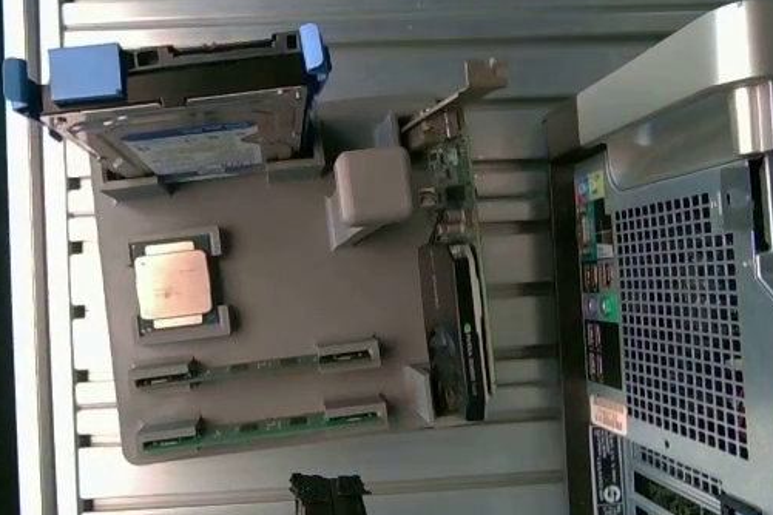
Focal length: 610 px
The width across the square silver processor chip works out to 0.042m.
